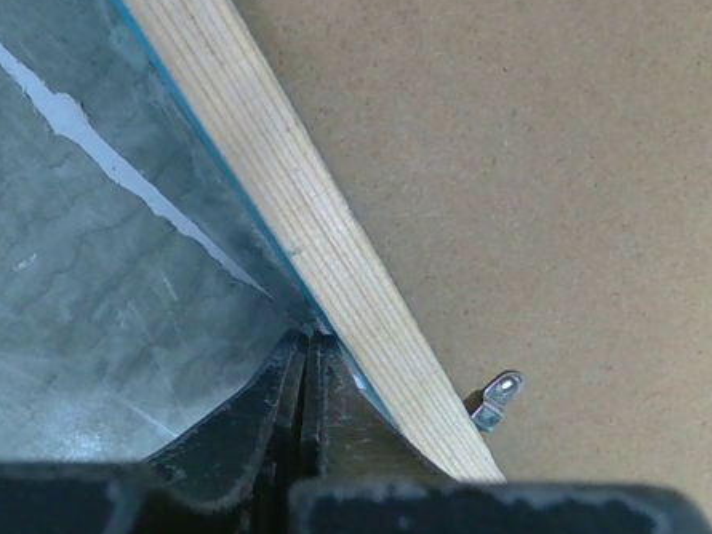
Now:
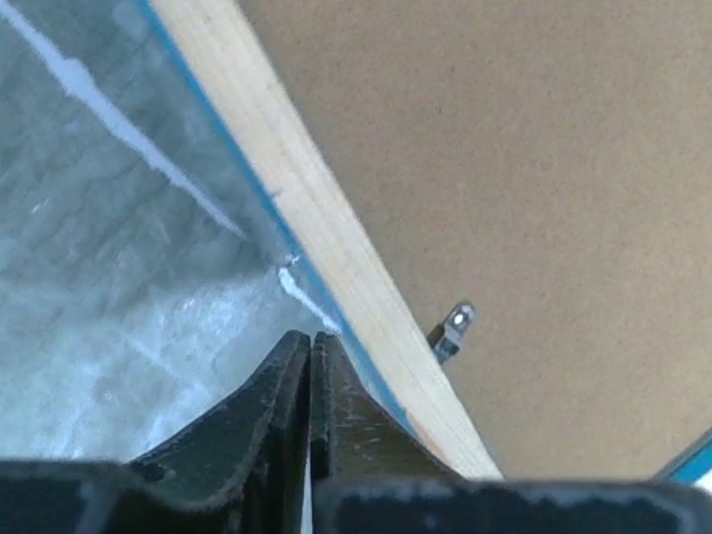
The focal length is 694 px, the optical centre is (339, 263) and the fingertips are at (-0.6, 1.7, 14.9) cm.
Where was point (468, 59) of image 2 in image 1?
[535, 100]
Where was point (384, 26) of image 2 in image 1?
[429, 60]
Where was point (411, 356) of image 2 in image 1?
[447, 427]
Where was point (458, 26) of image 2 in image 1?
[525, 60]
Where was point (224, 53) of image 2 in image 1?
[235, 88]
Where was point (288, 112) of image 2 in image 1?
[311, 159]
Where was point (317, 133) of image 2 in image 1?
[343, 183]
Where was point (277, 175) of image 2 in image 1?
[296, 229]
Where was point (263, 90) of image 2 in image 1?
[279, 132]
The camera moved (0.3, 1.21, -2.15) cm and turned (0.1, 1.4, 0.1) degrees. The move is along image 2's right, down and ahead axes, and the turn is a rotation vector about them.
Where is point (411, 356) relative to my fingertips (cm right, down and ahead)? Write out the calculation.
Match in image 1: (447, 427)
Lens distortion: small
Corrected for the turn = (447, 427) rotated by (-0.1, -1.4, -0.1) degrees = (430, 428)
Parallax in y = 428 - 356 = 72 px
Pixels from centre = 428 - 263 = 165 px
Depth = (focal length · move down - pixels from centre · move ahead) / parallax = (694 · 1.21 - 165 · (-2.15)) / 72 = (839.74 - (-354.75)) / 72 = 1194.49 / 72 = 16.6 cm
Right of the camera = (x - centre x) · depth / focal length = (411 - 339) · 16.6 / 694 = 1.7 cm
Down from the camera = (y - centre y) · depth / focal length = (356 - 263) · 16.6 / 694 = 2.2 cm
From the fingertips = (right, down, depth) - fingertips = (1.7, 2.2, 16.6) - (-0.6, 1.7, 14.9) = (2.3, 0.5, 1.7) cm
Between the fingers? maybe
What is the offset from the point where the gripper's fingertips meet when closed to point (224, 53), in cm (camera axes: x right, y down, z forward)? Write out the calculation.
Match in image 1: (235, 88)
Lens distortion: small
Corrected for the turn = (235, 88) rotated by (-0.1, -1.4, -0.1) degrees = (217, 89)
Parallax in y = 89 - 53 = 36 px
Pixels from centre = 89 - 263 = -174 px
Depth = (focal length · move down - pixels from centre · move ahead) / parallax = (694 · 1.21 - (-174) · (-2.15)) / 36 = (839.74 - 374.1) / 36 = 465.64 / 36 = 12.9 cm
Right of the camera = (x - centre x) · depth / focal length = (224 - 339) · 12.9 / 694 = -2.1 cm
Down from the camera = (y - centre y) · depth / focal length = (53 - 263) · 12.9 / 694 = -3.9 cm
From the fingertips = (right, down, depth) - fingertips = (-2.1, -3.9, 12.9) - (-0.6, 1.7, 14.9) = (-1.5, -5.6, -2.0) cm
Between the fingers? no
